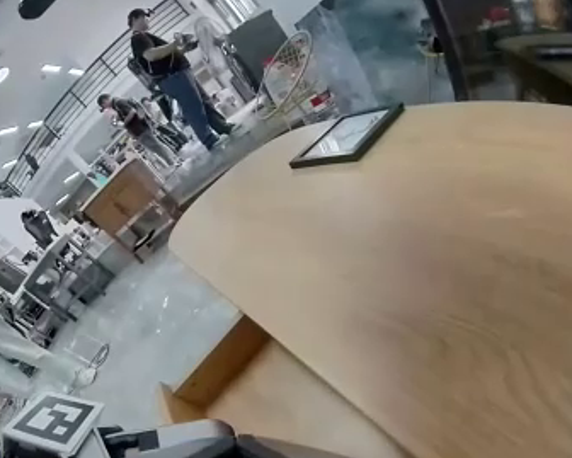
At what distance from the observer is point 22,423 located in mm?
91

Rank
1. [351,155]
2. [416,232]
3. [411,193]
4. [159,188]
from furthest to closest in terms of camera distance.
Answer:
[159,188]
[351,155]
[411,193]
[416,232]

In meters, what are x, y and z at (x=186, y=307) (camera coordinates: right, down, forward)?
(-0.524, 0.399, 1.245)

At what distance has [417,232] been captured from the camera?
245 mm

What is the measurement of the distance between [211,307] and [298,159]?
34.03 inches

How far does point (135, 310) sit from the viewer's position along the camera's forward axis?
5.068ft

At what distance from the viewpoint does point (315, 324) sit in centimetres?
21.6

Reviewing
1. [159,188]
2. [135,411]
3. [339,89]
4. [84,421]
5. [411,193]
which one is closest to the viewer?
[84,421]

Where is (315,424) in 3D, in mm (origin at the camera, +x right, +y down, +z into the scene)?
(43, 215, 237)

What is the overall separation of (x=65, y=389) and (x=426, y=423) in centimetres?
195.0

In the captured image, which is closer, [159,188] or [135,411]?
[135,411]

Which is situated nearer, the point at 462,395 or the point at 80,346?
the point at 462,395

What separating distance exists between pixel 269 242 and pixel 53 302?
346.1cm

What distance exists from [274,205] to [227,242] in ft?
0.335

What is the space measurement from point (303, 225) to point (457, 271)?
198mm

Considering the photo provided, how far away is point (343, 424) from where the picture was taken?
0.225 metres

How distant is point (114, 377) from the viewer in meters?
1.059

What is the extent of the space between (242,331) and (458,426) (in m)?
0.275

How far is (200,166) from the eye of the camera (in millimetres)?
2558

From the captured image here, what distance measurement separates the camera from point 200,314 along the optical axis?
3.702 feet

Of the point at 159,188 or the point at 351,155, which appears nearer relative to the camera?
the point at 351,155

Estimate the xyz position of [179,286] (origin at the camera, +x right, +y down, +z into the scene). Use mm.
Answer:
(-651, 336, 1465)

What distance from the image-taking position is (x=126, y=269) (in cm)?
243.4
